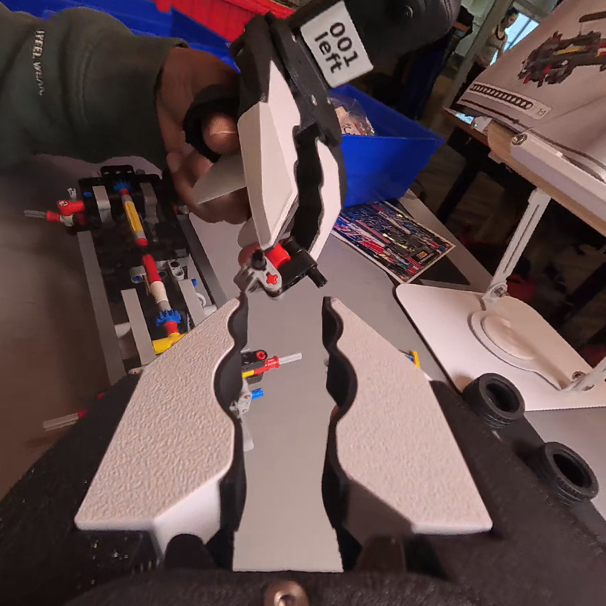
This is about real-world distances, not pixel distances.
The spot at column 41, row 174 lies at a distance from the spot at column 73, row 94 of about 12.2 cm.
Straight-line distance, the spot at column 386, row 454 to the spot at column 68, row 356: 21.7 cm.
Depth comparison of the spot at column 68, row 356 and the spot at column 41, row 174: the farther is the spot at column 41, row 174.
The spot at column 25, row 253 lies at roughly 27.2 cm from the camera.
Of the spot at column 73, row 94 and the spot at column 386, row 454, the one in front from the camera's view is the spot at column 386, row 454.
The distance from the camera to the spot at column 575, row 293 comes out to 176.9 cm.
